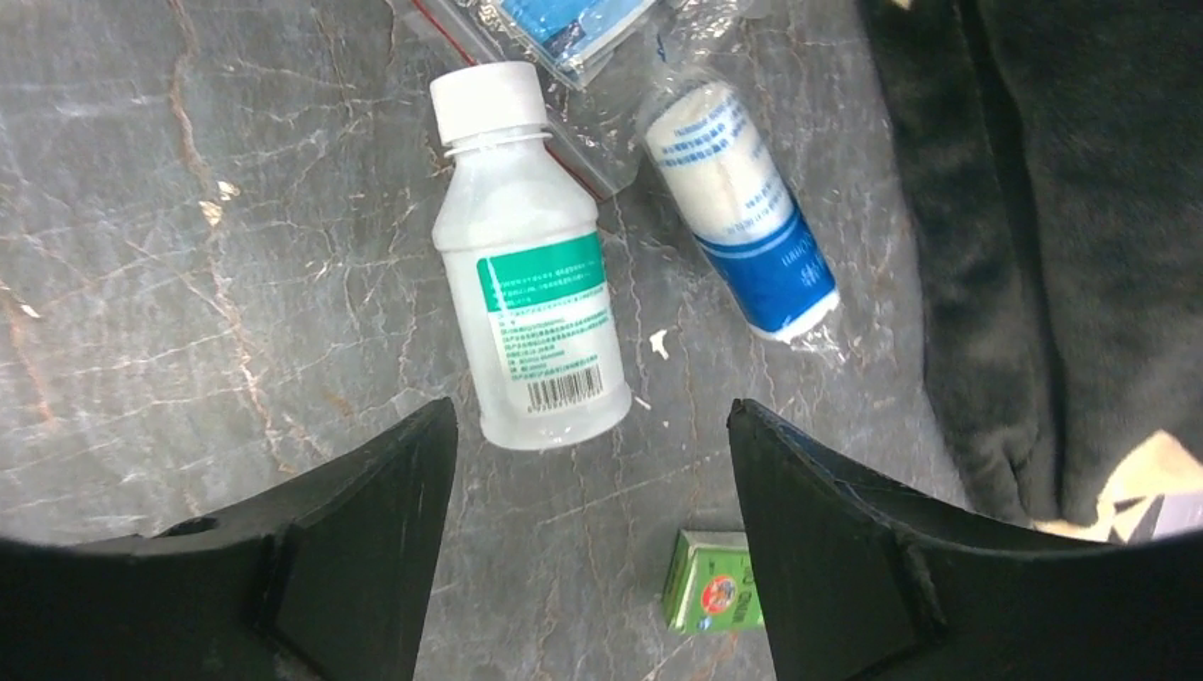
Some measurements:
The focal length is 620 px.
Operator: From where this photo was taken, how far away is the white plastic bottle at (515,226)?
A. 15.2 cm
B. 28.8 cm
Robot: A.
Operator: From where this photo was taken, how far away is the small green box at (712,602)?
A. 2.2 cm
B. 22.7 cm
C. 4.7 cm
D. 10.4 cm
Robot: B.
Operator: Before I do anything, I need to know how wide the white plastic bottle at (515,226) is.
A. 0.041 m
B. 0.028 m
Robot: A.
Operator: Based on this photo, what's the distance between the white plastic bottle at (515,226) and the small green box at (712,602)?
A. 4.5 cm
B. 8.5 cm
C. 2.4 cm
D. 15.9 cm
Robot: D.
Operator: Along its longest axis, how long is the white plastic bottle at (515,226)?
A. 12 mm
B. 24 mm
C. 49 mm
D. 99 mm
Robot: D.
